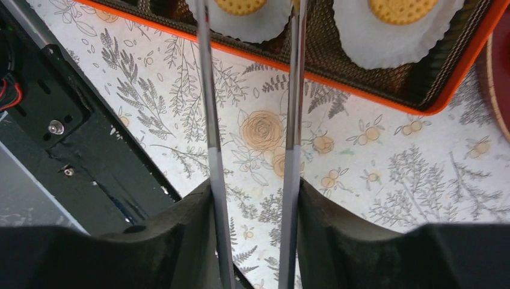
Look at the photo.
Q: Is there more horizontal room between the orange box at pixel (468, 58) and the right edge of the photo than between it and the left edge?
A: No
Q: If a pan meant to centre the round cookie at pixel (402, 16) went the right way but far too far, which edge of the view would the round cookie drift toward, left or right?
A: Left
Q: Is the pixel column number of the round cookie lower than that of the image's centre column?
A: No
